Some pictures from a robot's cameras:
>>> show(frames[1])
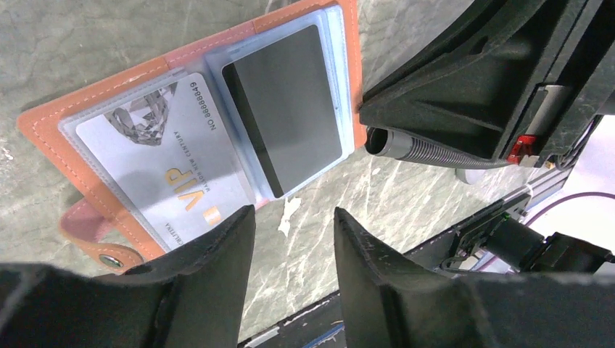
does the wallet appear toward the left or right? Left
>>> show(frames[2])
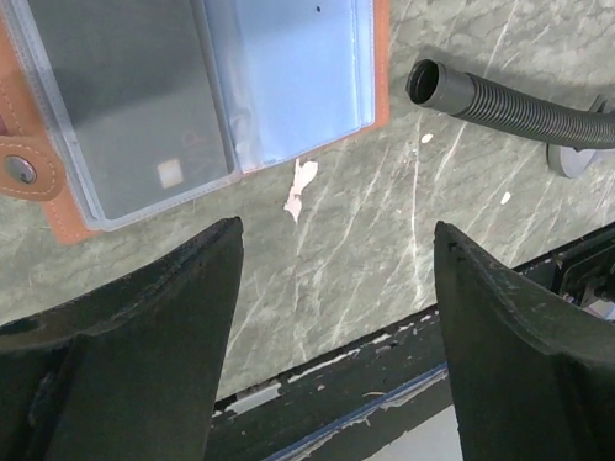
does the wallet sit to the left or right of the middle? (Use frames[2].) Left
